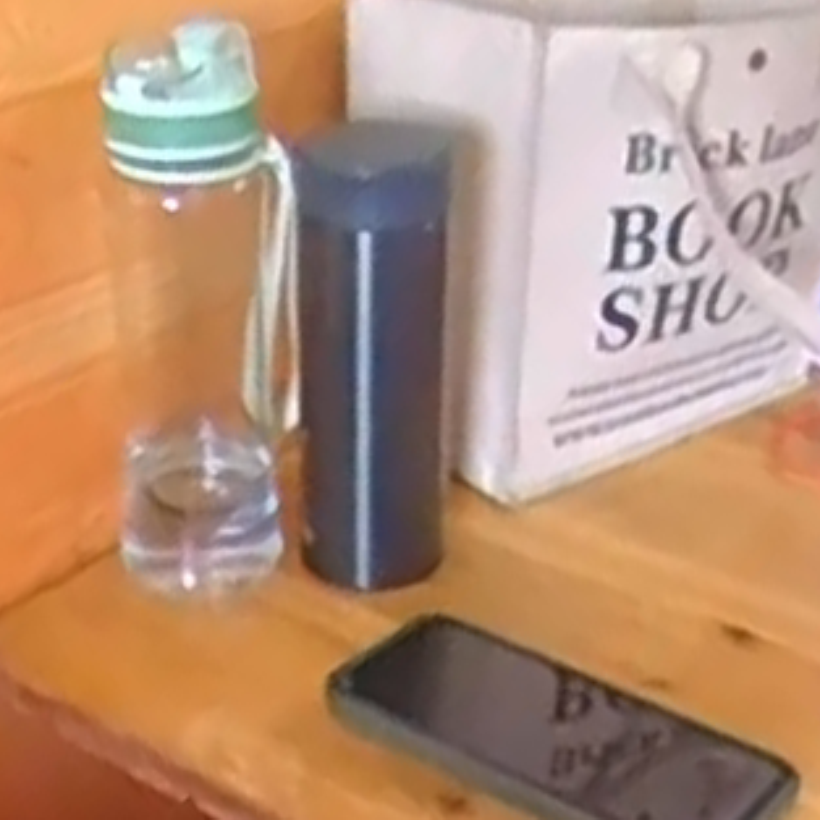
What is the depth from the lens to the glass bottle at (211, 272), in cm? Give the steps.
Opposite edges: (193, 18), (219, 591)
Actual size across the line of sight ~ 24.0 cm
Size in the image = sqrt((219 - 193)**2 + (591 - 18)**2) = 574 px
Focal length ~ 1710 px
Depth = focal length * actual size / size in the image = 1710 * 24.0 / 574 = 71.5 cm
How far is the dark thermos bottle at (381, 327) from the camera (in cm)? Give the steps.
Opposite edges: (372, 120), (372, 591)
Actual size across the line of sight ~ 20.1 cm
Size in the image = 591 - 120 = 471 px
Depth = focal length * actual size / size in the image = 1710 * 20.1 / 471 = 73.0 cm
